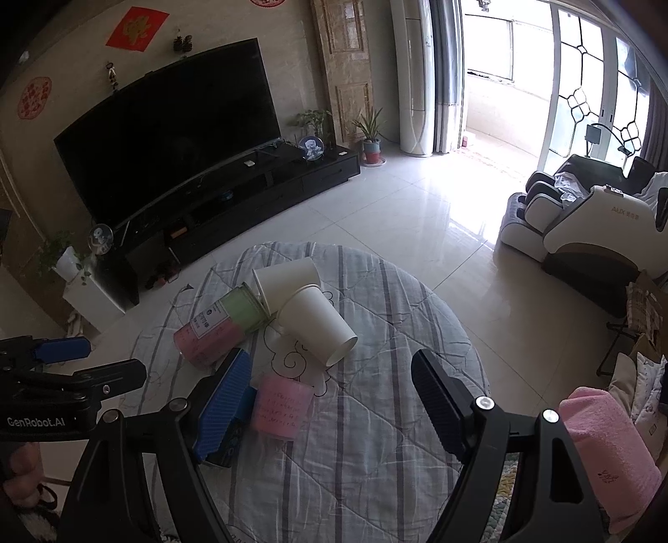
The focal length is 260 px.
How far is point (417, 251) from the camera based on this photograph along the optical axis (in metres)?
1.45

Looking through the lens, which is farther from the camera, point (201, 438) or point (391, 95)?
point (391, 95)

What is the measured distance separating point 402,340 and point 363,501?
0.714 feet

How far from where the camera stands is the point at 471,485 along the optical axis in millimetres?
42

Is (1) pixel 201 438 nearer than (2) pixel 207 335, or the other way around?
(1) pixel 201 438

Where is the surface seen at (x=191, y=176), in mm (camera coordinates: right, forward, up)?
(-944, 1464, 746)

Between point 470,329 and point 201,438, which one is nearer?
point 201,438

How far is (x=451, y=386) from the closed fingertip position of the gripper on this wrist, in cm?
6.4

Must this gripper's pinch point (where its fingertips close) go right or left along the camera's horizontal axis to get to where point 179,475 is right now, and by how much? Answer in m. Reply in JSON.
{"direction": "left", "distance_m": 0.040}

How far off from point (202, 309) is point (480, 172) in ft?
8.64

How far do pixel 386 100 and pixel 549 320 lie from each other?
2483 millimetres

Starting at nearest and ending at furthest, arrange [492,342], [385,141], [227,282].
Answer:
[227,282]
[492,342]
[385,141]

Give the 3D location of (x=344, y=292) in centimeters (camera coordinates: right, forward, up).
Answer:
(2.4, 40.2, -1.1)

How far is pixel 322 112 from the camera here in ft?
5.87

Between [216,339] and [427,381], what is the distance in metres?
0.30

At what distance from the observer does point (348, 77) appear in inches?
65.23

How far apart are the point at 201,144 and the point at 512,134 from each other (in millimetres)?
3587

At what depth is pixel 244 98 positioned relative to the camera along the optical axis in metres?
1.32

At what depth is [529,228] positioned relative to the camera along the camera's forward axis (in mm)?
1179

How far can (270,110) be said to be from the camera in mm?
1480

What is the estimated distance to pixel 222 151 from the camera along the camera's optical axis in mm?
1493

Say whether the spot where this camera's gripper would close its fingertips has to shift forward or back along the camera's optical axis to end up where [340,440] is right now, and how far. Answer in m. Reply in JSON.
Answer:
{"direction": "forward", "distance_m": 0.137}

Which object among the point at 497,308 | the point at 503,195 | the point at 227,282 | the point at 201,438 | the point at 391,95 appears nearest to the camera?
the point at 201,438

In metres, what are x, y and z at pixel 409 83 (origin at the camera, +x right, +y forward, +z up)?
(0.739, 1.743, 1.864)

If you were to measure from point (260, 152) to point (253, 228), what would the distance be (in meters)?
0.60

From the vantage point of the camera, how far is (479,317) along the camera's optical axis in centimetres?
112.9

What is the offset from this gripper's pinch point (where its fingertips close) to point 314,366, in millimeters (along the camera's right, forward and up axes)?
(-21, 203, -71)
